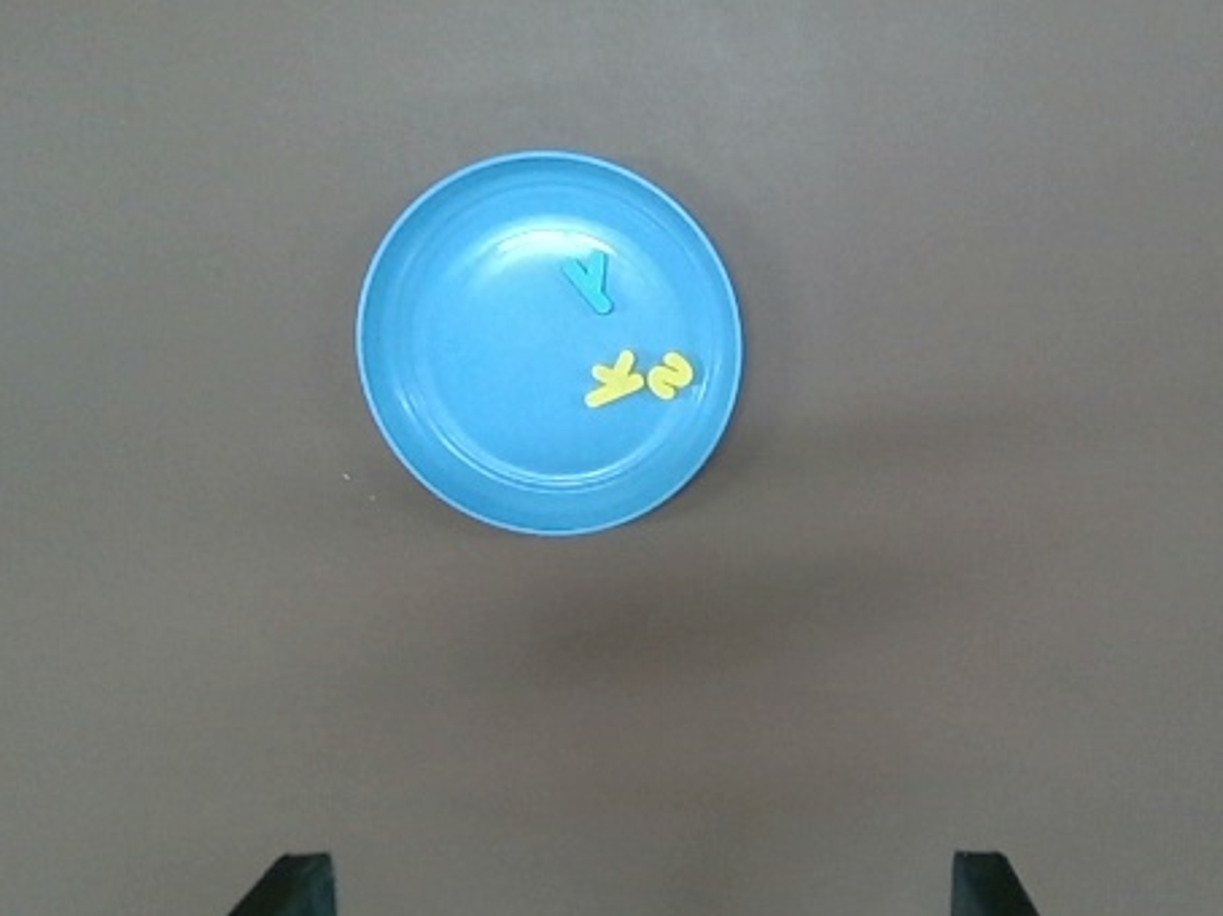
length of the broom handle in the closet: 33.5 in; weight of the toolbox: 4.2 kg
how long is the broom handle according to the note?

33.5 in

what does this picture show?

a top-down view of a round blue plate with a few small colorful letters in it, sitting on a plain brownish-grey surface.

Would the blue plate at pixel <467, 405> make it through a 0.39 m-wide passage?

Yes

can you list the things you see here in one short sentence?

there's a blue plate, a teal letter, two yellow letters and the two dark tips of the gripper.

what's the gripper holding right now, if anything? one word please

nothing

